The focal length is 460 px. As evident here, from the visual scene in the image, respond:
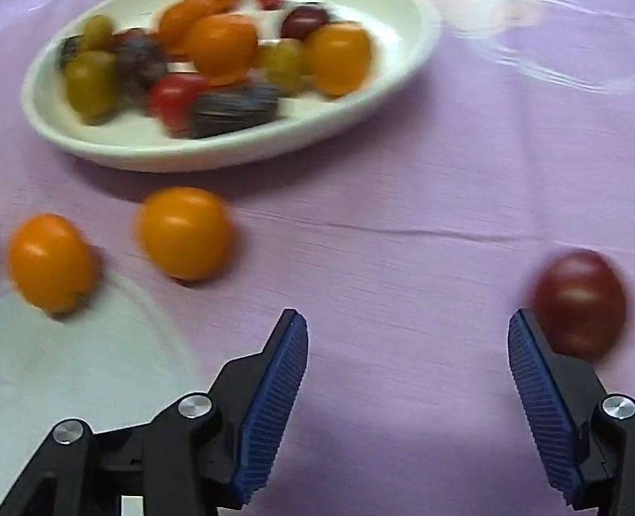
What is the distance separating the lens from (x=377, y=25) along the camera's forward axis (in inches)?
10.81

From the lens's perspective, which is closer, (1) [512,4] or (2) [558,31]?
(2) [558,31]

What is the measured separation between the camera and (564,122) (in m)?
0.22

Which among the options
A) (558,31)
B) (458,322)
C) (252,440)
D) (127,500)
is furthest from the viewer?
(558,31)

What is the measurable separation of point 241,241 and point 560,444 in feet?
0.48

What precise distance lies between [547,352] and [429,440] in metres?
0.06

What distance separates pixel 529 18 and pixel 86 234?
1.093ft

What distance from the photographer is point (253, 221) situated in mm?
195

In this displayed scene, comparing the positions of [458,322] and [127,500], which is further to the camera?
[458,322]

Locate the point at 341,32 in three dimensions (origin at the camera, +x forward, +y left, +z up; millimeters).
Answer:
(209, -9, 112)

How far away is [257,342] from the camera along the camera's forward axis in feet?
0.53

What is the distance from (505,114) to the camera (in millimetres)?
225

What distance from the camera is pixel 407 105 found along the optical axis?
235 mm

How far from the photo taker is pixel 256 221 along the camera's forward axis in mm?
195

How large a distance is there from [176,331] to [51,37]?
0.33m

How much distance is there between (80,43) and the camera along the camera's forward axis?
22.5 cm

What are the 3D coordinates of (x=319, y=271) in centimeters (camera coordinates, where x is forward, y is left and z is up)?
(17.8, -0.1, -0.5)

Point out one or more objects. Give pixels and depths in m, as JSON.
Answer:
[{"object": "dark plum", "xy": [580, 303], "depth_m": 0.125}]
